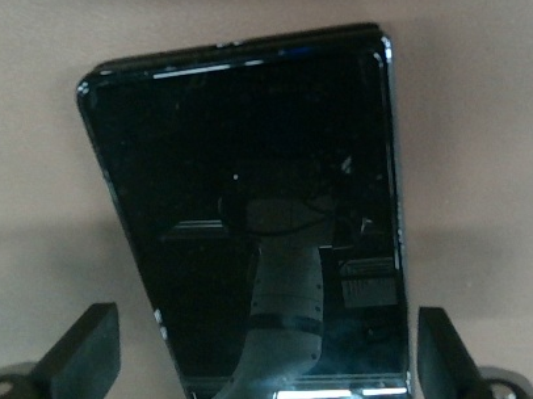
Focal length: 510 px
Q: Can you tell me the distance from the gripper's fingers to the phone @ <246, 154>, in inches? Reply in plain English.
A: The separation between the fingertips and the phone @ <246, 154> measures 2.7 inches.
